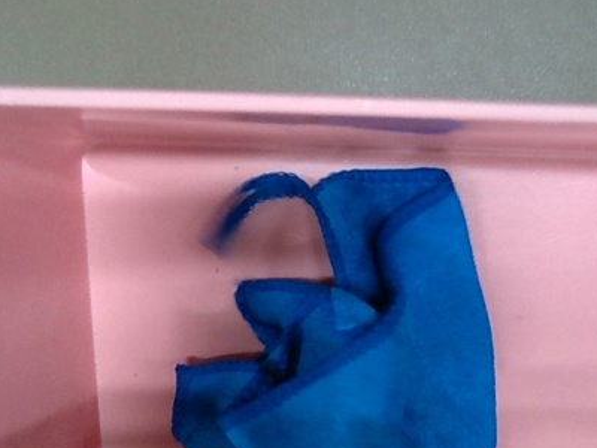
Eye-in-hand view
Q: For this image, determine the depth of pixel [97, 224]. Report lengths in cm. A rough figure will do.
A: 24 cm from the camera.
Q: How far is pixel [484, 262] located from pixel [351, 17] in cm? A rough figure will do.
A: Roughly 11 cm.
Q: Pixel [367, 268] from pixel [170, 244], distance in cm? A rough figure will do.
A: 8 cm
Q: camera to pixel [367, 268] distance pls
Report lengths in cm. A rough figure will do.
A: Around 21 cm.
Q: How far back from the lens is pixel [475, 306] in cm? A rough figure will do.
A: I'd say 21 cm.
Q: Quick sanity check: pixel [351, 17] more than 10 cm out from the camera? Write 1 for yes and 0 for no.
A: 1
